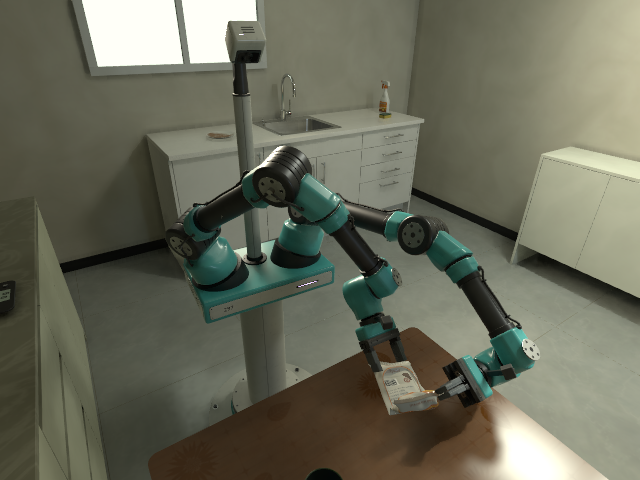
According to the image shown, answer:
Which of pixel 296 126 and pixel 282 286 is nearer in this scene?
pixel 282 286

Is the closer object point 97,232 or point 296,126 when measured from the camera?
point 97,232

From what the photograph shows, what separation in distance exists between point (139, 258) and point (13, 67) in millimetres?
1417

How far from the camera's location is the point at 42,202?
256.6cm

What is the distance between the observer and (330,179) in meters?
3.044

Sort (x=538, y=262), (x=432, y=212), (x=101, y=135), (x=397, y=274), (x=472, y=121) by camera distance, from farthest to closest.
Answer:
(x=432, y=212), (x=472, y=121), (x=538, y=262), (x=101, y=135), (x=397, y=274)

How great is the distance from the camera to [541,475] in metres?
0.815

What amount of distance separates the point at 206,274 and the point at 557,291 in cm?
247.9

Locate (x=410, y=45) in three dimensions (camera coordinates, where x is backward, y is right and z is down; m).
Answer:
(-3.663, 0.853, -1.834)

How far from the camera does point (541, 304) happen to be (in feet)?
8.362

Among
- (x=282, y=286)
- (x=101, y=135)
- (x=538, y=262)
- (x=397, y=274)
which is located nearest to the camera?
(x=397, y=274)

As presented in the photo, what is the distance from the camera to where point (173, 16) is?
2530 millimetres

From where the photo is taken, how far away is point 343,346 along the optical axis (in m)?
2.194

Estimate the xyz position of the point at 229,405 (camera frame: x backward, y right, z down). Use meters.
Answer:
(-1.791, -0.417, 0.763)

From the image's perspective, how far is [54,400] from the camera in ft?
3.284

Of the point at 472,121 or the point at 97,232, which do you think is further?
the point at 472,121

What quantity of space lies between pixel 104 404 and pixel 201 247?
3.975 feet

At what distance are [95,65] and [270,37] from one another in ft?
4.037

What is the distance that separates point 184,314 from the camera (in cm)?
242.3

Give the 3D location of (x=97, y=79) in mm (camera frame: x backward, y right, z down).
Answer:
(-2454, -1406, -1014)

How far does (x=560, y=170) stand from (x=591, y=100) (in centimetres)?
55.2

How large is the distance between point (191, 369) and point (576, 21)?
10.487ft

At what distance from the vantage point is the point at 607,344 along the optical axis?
2.230m
